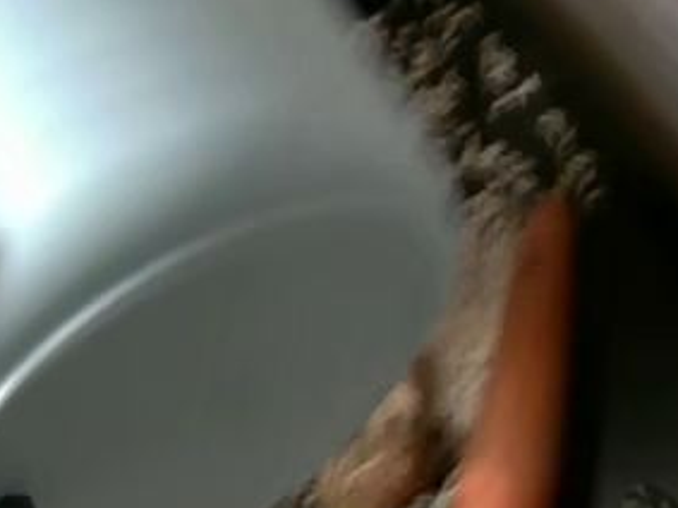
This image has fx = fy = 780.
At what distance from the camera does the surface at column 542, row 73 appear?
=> Depth: 291 mm.
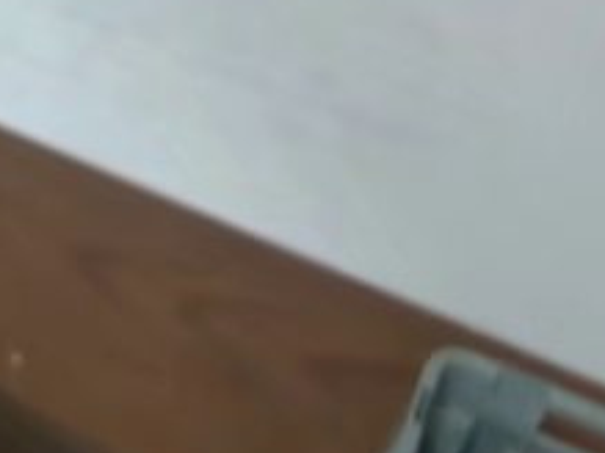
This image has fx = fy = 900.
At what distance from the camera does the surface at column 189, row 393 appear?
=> Depth: 623 mm.
